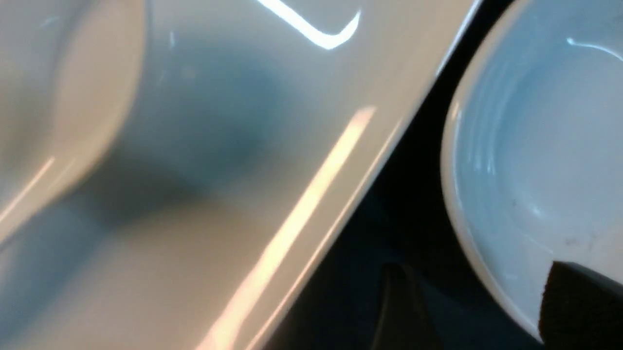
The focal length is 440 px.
Input: What's the distance from my viewpoint to the surface at [191, 36]? A rough figure will do.
Output: I'd say 133 mm.
Input: What distance is the surface at [160, 311] from the camera at? A rough figure will do.
Output: The surface at [160, 311] sits about 138 mm away.
Input: Distance of the surface at [254, 66] from the lens? A rough figure will do.
Output: It's roughly 138 mm from the lens.
Input: Estimate how far from the lens the surface at [552, 99] is. A rough figure will do.
Output: Approximately 158 mm.
Input: Can you tell how far the surface at [211, 179] is from the camera? A rough figure will do.
Output: Depth: 142 mm.
Input: What depth would a depth sensor at the camera report for the surface at [337, 114]? A rough figure will do.
Output: Looks like 142 mm.
